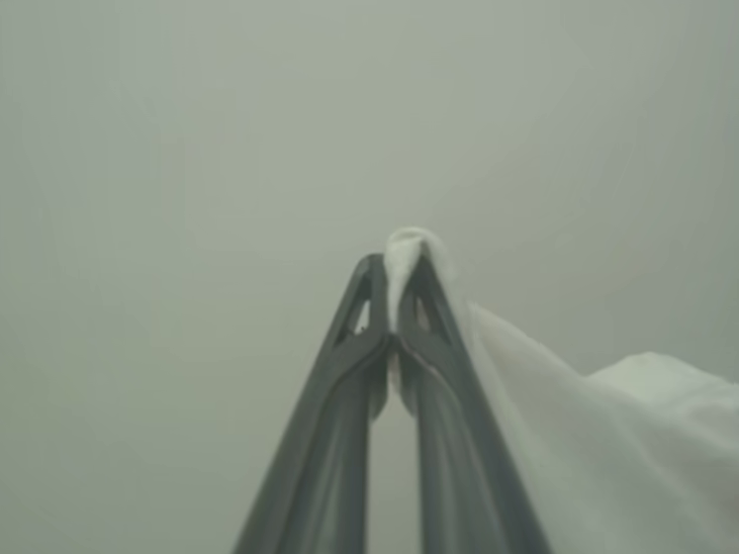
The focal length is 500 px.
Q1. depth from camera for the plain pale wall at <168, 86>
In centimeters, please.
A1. 46.0 cm

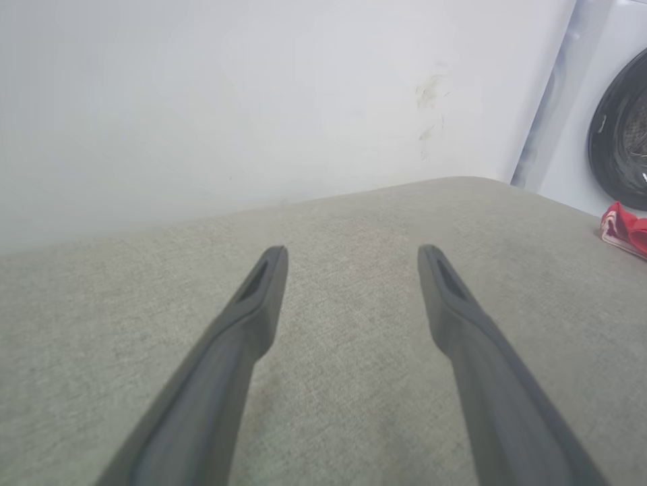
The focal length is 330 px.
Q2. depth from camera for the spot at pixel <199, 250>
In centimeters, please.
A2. 26.2 cm

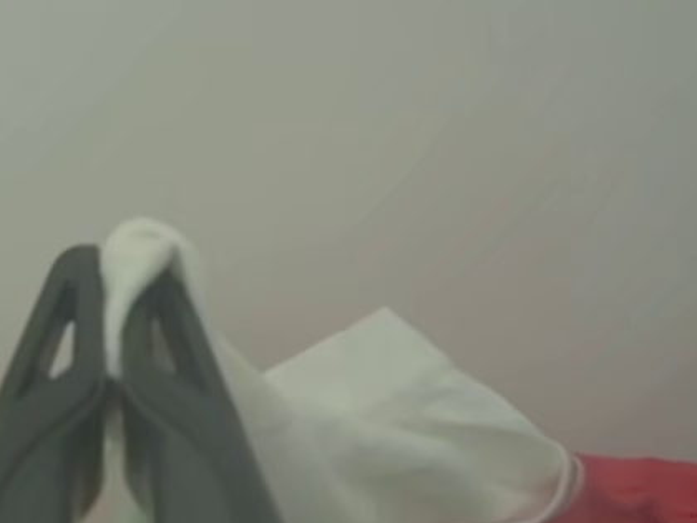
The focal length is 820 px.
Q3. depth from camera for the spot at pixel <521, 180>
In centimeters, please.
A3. 31.4 cm

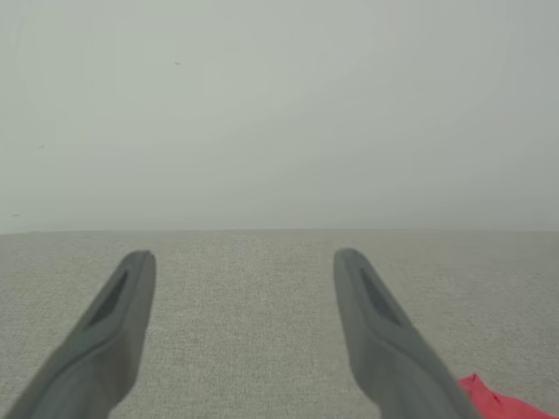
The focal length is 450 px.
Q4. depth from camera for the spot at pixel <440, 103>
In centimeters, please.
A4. 66.3 cm

